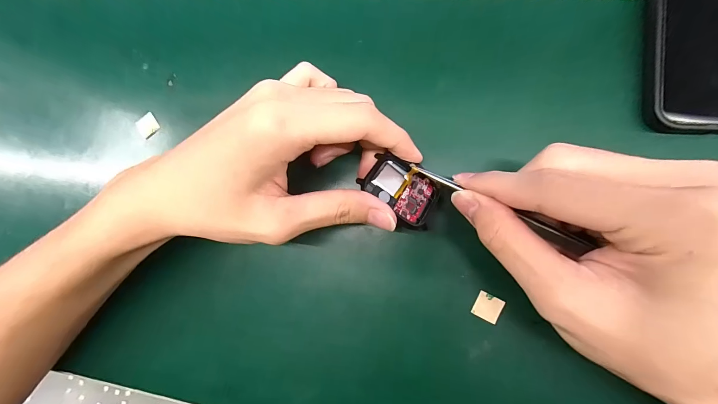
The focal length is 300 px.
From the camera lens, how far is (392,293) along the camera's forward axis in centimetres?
19.7

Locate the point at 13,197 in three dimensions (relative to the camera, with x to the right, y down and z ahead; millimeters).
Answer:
(-273, -4, 238)

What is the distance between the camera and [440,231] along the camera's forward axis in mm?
199

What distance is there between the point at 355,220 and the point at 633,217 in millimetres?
117

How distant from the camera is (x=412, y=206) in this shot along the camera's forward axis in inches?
6.97

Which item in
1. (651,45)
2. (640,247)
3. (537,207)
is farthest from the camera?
(651,45)

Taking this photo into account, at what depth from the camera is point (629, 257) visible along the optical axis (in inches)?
4.56

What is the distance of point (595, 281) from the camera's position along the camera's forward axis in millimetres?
126

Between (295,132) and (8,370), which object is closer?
(295,132)

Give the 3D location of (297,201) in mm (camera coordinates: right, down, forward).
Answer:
(-33, 0, 160)

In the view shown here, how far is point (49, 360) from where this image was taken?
0.20 m

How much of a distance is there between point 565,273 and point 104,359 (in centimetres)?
30.5

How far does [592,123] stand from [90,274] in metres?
0.32

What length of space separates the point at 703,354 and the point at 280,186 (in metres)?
0.19

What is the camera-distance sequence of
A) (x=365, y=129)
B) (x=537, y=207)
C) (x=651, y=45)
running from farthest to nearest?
(x=651, y=45) → (x=365, y=129) → (x=537, y=207)

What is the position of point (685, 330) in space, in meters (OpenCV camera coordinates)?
(0.121, 0.047, 0.111)

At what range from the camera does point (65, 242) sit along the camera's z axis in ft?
0.53

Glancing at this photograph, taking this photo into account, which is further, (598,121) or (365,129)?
(598,121)

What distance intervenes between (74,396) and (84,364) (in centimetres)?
128.1

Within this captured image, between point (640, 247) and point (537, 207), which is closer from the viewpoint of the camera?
point (640, 247)

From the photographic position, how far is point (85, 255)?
161 millimetres

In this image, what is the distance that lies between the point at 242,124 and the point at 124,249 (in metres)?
0.10

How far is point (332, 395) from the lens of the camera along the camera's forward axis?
195 millimetres
